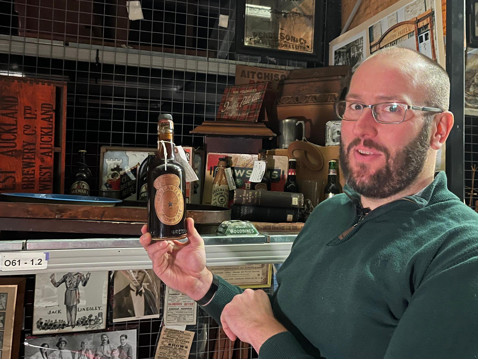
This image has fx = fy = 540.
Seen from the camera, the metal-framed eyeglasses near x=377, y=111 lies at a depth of 3 ft.
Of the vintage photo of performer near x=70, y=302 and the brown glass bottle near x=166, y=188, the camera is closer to the brown glass bottle.
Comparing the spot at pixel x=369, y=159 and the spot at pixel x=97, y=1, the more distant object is the spot at pixel x=97, y=1.
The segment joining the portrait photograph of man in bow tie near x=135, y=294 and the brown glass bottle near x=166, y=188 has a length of 2 ft.
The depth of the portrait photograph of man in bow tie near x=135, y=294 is 5 ft.
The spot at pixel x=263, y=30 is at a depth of 6 ft.
